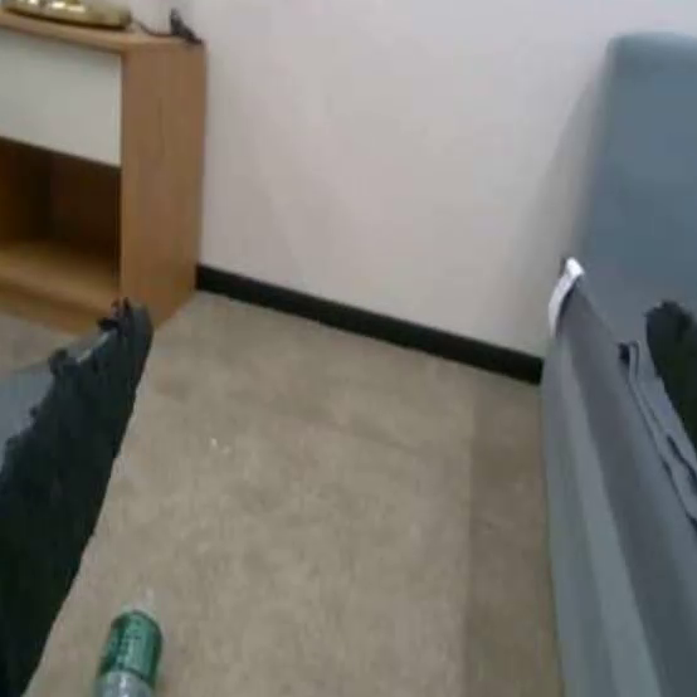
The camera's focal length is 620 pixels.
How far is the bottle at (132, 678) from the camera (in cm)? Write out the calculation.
Real size ≈ 5.7 cm
Endpoints: (96, 675), (156, 681)
Size in the image = √((156 - 96)² + (681 - 675)²) = 60 px
Depth = focal length × real size / size in the image = 620 × 5.7 / 60 = 58.9 cm
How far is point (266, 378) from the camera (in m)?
1.205
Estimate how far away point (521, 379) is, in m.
1.373
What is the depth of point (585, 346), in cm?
79.2
